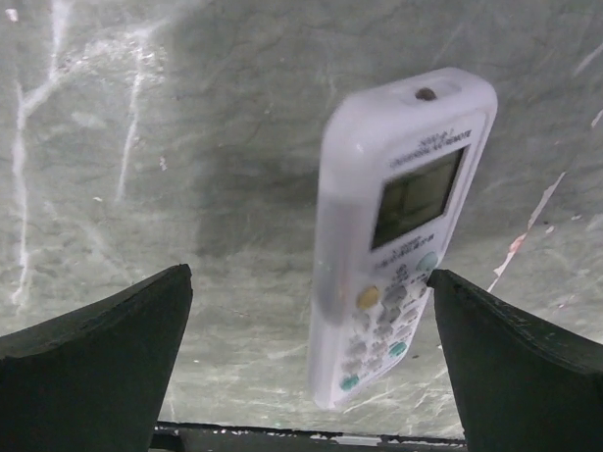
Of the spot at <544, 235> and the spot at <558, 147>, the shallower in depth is the spot at <558, 147>.
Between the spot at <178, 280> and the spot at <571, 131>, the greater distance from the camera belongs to the spot at <178, 280>.
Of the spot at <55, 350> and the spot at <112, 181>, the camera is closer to the spot at <55, 350>.
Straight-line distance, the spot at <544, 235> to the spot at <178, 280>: 12.9cm.
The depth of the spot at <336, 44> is 10.6cm.
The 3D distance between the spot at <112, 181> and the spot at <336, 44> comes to 8.4cm.
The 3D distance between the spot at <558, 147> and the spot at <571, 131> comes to 0.6cm.
